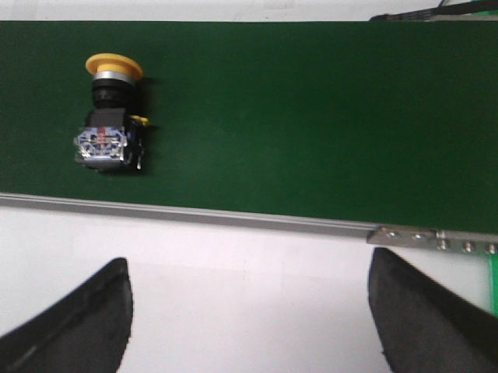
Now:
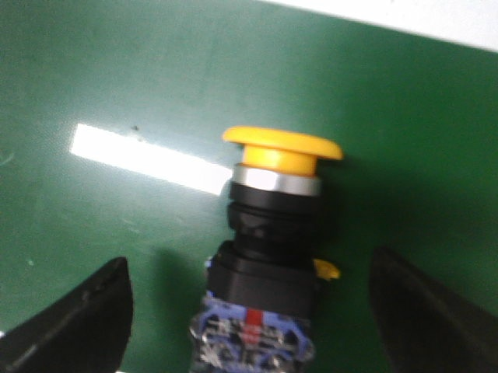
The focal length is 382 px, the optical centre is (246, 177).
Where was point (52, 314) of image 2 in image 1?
on the gripper
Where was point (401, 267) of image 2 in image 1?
on the gripper
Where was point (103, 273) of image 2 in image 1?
on the gripper
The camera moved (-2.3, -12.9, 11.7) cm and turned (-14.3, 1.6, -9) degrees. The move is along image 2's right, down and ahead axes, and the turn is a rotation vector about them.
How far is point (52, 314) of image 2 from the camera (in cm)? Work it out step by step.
Match in image 1: it moves with the camera, so can't triangulate
Depth ≈ 8.2 cm
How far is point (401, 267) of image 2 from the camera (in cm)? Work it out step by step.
Match in image 1: it moves with the camera, so can't triangulate
Depth ≈ 9.9 cm
